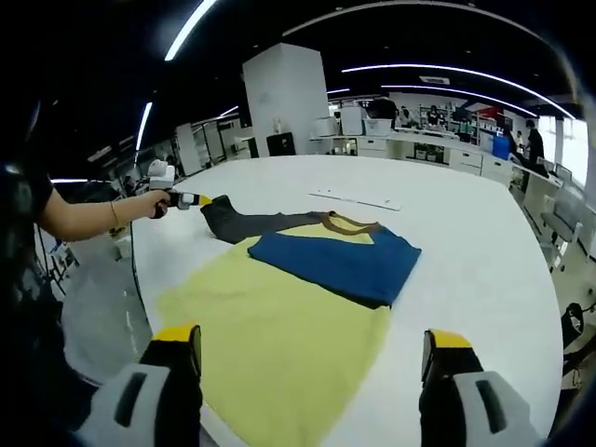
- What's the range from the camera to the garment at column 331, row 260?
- 13.3 inches
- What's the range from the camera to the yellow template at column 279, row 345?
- 8.7 inches
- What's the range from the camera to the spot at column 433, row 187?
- 22.3 inches
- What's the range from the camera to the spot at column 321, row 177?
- 30.5 inches
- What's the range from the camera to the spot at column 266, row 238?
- 16.7 inches
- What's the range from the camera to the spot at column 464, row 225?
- 14.2 inches
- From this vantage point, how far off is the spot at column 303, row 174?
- 33.8 inches
